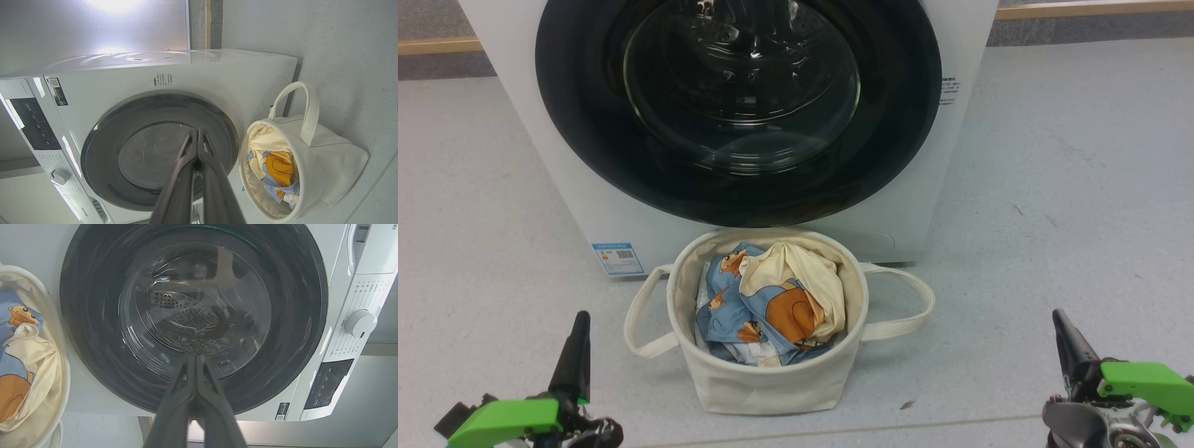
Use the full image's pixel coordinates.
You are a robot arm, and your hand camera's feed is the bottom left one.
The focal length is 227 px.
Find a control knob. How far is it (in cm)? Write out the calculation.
Position in the image: (360, 323)
Endpoints: (352, 335), (369, 311)
Size in the image = √((369 − 352)² + (335 − 311)²) = 29 px
Actual size ≈ 5.2 cm
Distance from the camera = focal length × actual size / size in the image = 227 × 5.2 / 29 = 40.7 cm
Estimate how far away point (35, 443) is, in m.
0.38
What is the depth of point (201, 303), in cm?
46.3
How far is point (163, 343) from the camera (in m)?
0.51
